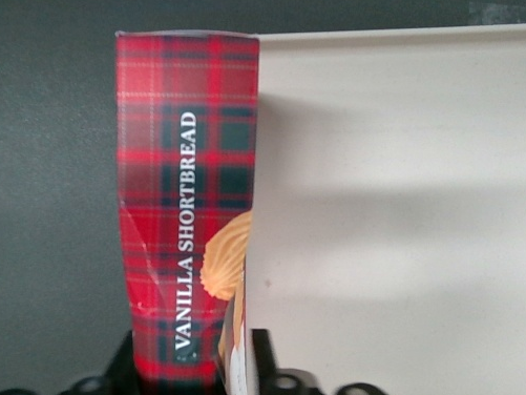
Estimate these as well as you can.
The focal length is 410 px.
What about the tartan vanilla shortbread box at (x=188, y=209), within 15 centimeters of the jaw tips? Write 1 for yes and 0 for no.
1
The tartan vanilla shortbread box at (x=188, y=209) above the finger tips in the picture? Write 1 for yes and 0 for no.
1
